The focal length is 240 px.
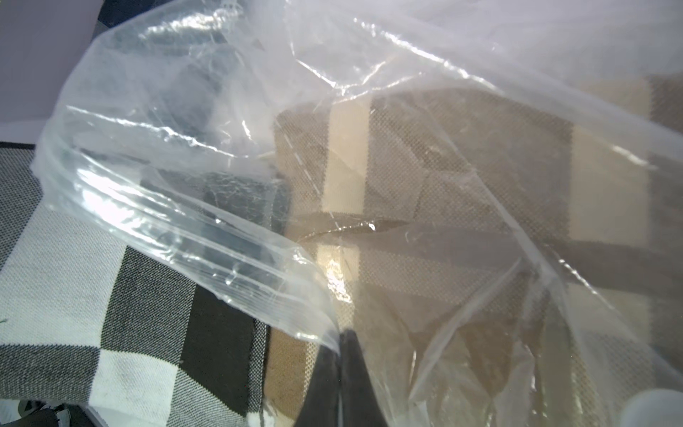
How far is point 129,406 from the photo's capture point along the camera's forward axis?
14.6cm

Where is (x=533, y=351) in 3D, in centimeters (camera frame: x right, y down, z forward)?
(9.1, 6.0, 11.0)

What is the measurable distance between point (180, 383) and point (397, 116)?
191 mm

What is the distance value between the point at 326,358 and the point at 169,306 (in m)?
0.13

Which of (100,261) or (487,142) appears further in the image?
(100,261)

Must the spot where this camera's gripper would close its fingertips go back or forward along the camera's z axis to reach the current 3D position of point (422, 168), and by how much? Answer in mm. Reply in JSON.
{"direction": "forward", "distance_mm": 23}

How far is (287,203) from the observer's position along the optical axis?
0.453 feet

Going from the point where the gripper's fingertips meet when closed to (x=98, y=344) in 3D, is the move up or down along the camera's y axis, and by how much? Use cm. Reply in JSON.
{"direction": "down", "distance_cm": 2.7}

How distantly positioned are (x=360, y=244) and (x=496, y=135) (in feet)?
0.26

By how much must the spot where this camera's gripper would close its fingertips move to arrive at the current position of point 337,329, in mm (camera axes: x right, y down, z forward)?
(-1, 8, 33)

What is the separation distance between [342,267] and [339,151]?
0.06 metres

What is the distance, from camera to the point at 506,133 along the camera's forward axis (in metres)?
0.11

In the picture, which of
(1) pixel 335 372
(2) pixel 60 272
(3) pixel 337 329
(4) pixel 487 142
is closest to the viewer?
(1) pixel 335 372

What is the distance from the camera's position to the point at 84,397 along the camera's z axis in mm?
147

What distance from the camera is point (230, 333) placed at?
146 mm

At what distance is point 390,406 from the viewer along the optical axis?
0.12m

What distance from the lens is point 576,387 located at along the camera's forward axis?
0.343 ft

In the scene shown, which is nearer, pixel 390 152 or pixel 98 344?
pixel 390 152

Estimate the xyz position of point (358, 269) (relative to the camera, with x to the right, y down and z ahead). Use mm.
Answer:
(11, 29, 129)

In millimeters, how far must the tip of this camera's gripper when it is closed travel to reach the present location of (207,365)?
99

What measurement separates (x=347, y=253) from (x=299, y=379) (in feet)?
0.24

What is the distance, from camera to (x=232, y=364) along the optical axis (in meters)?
0.14

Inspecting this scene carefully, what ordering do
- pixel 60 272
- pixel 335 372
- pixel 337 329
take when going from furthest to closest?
pixel 60 272 → pixel 337 329 → pixel 335 372

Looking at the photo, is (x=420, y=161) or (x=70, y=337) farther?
(x=70, y=337)

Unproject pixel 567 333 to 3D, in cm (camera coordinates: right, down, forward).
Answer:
(10.2, 5.0, 10.6)

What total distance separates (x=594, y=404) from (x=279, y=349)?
0.15 meters

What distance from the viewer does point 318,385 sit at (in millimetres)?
68
